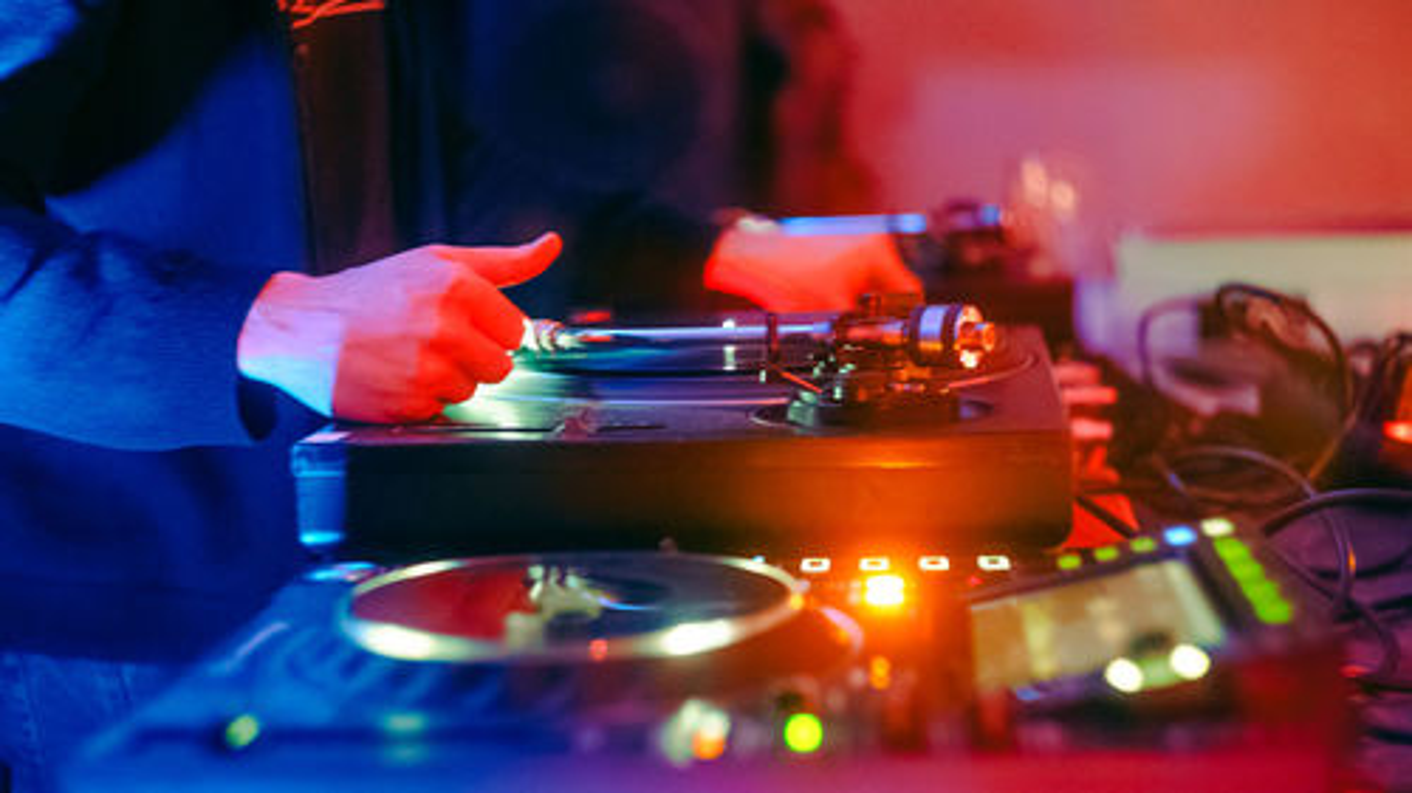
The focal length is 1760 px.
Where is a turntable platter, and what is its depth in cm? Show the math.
Location: (566, 605)
Opposite edges: (340, 622), (803, 599)
Apparent size = sqrt((803 - 340)^2 + (622 - 599)^2) = 464 px
True size: about 19.8 cm
Depth = focal length * true size / apparent size = 1760 * 19.8 / 464 = 75.1 cm
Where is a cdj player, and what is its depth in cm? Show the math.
Location: (769, 678)
Opposite edges: (69, 780), (1334, 656)
Apparent size = sqrt((1334 - 69)^2 + (780 - 656)^2) = 1271 px
True size: about 49.0 cm
Depth = focal length * true size / apparent size = 1760 * 49.0 / 1271 = 67.9 cm
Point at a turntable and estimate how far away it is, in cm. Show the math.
Location: (718, 447)
Opposite edges: (295, 475), (1063, 419)
Apparent size = sqrt((1063 - 295)^2 + (475 - 419)^2) = 770 px
True size: about 40.3 cm
Depth = focal length * true size / apparent size = 1760 * 40.3 / 770 = 92.1 cm
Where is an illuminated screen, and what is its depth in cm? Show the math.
Location: (1088, 625)
Opposite edges: (975, 650), (1207, 599)
Apparent size = sqrt((1207 - 975)^2 + (650 - 599)^2) = 238 px
True size: about 9.6 cm
Depth = focal length * true size / apparent size = 1760 * 9.6 / 238 = 71.0 cm
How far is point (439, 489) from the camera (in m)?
0.920
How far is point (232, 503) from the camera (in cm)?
121.0
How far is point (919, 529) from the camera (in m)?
0.896
